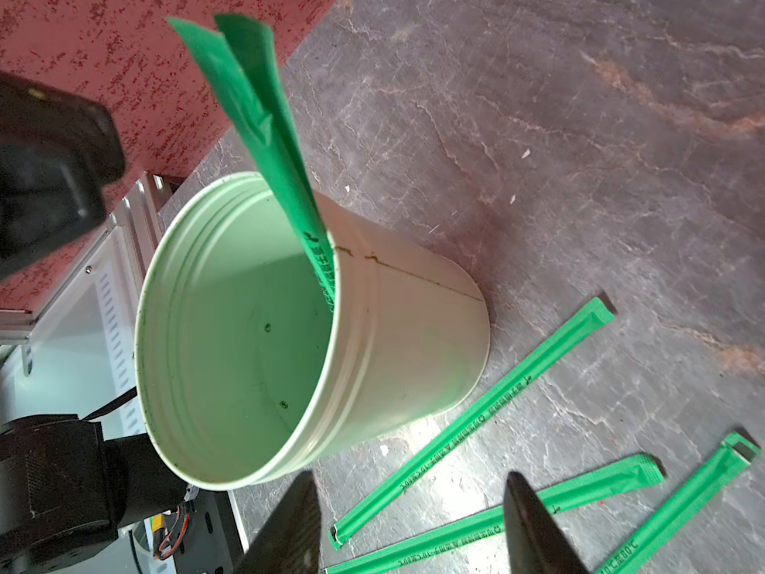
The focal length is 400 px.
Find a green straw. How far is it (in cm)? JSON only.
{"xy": [593, 316], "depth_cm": 22.3}
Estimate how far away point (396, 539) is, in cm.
26.2
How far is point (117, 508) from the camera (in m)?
0.285
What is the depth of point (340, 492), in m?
0.286
